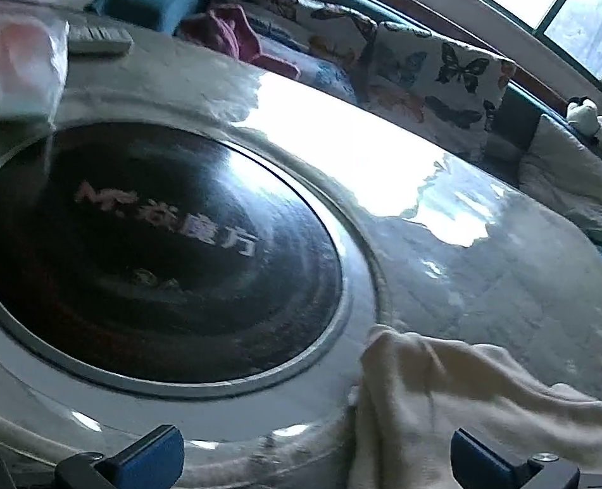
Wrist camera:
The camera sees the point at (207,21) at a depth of 137.5 cm.
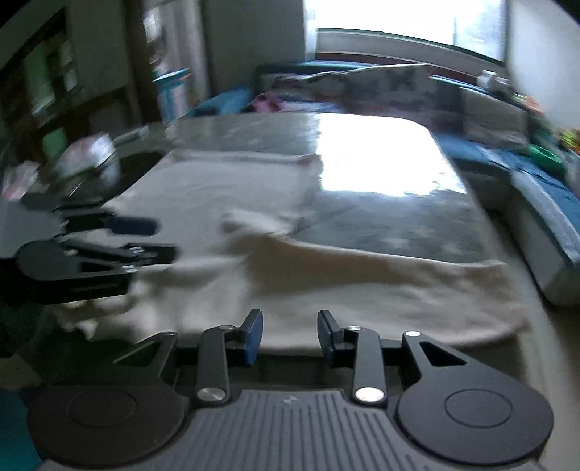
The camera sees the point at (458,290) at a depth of 20.7 cm.
